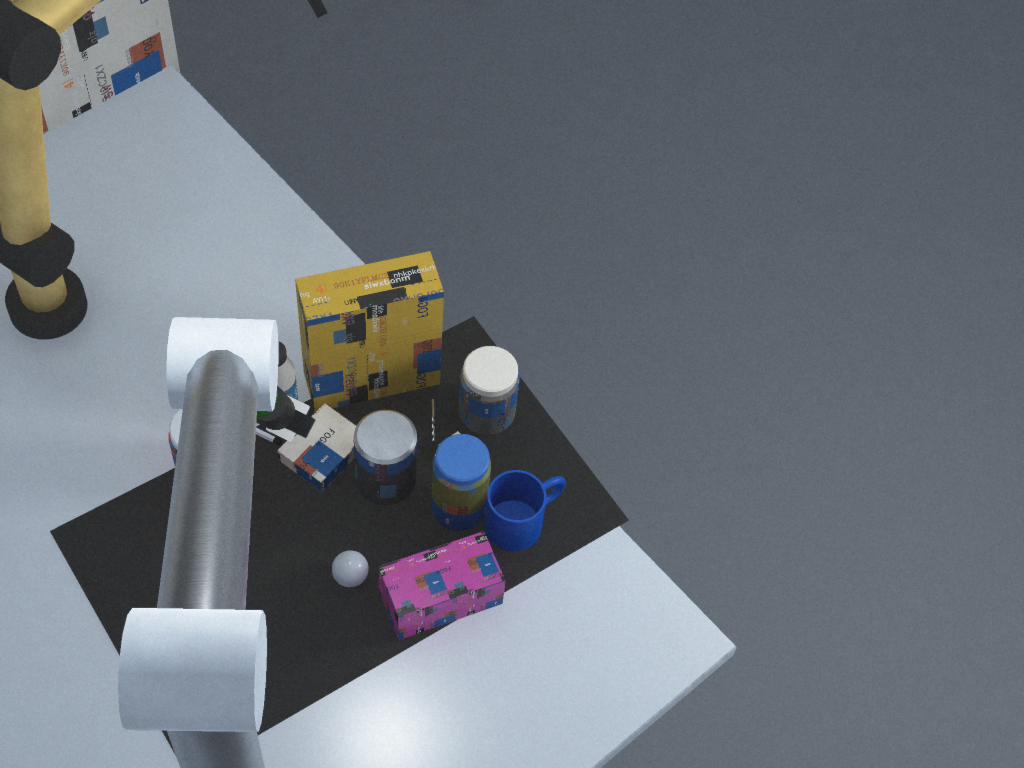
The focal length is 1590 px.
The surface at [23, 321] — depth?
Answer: About 2.00 m
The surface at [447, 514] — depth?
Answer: About 1.88 m
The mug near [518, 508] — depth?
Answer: About 1.93 m
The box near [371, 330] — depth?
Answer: About 1.87 m
